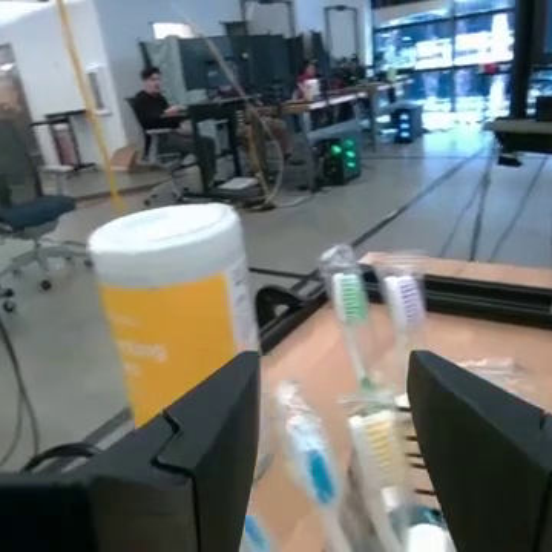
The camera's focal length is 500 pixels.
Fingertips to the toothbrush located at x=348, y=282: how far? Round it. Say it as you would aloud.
Eighteen centimetres.
